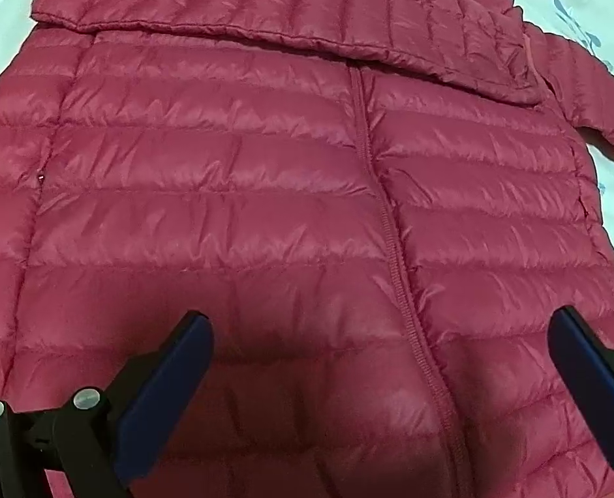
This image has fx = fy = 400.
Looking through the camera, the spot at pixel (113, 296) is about 14.1 centimeters away.
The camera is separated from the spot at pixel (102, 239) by 15.0 centimeters.
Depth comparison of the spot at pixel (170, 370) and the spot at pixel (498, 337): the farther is the spot at pixel (498, 337).
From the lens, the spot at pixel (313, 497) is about 12.0 centimeters away.
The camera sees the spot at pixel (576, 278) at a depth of 19.9 centimeters.
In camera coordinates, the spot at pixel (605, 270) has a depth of 21.2 centimeters.
